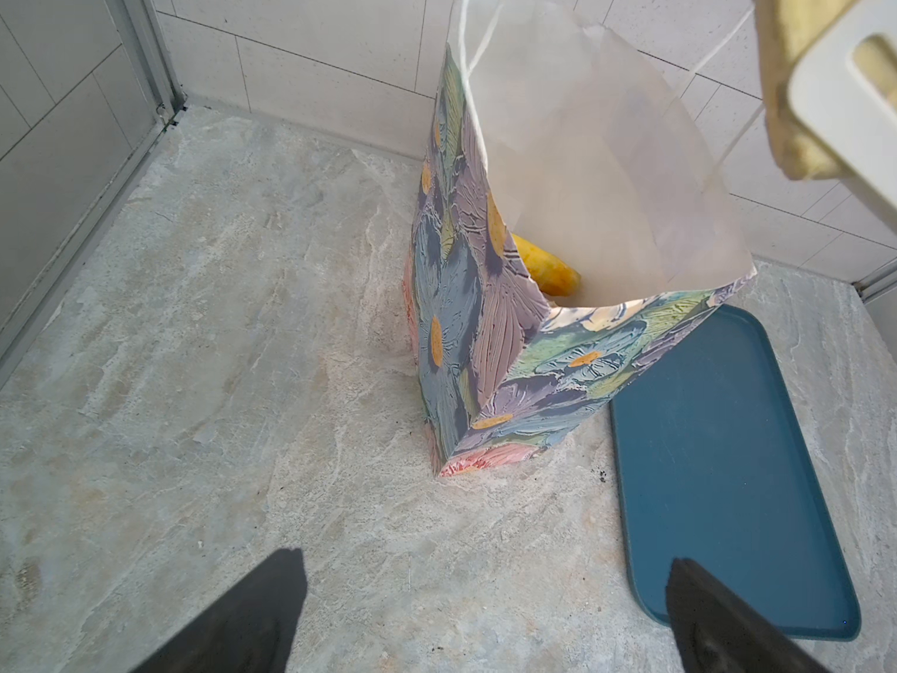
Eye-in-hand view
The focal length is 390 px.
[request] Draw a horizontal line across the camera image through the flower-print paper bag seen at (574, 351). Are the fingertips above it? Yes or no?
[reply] No
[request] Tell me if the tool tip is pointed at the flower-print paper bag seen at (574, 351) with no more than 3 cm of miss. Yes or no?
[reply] No
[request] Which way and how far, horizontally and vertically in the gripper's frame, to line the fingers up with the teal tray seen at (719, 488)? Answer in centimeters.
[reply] Right 26.3 cm and down 24.8 cm
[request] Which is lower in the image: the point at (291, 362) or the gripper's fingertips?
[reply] The gripper's fingertips
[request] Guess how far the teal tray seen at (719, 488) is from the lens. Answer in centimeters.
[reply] 44.1 cm
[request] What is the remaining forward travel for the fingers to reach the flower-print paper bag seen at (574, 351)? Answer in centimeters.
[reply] 9.4 cm
